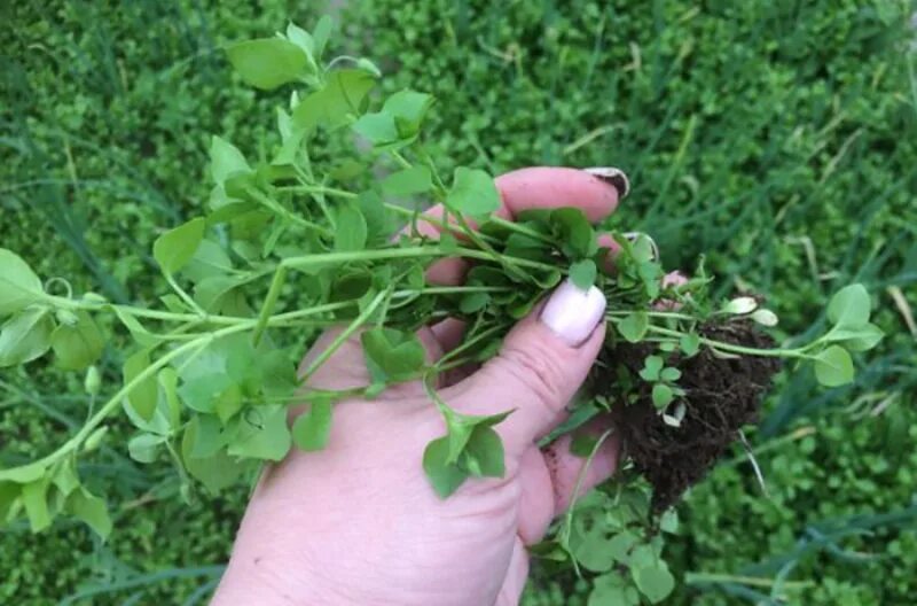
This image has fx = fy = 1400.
- How wide is the clump of soil at <703, 403> from the gripper's point of view?
- 4.1 cm.
- How wide is the green leaf at <268, 62> from the gripper's point of view?
- 1.1 cm.
- Work out how far the clump of soil at <703, 403> is from the camera's viewpoint.
- 40.0 cm.
- Measure longest side of the green leaf at <268, 62>.
- 1.7 cm.
- How far from the camera would you say the green leaf at <268, 62> is?
- 30.1 cm.
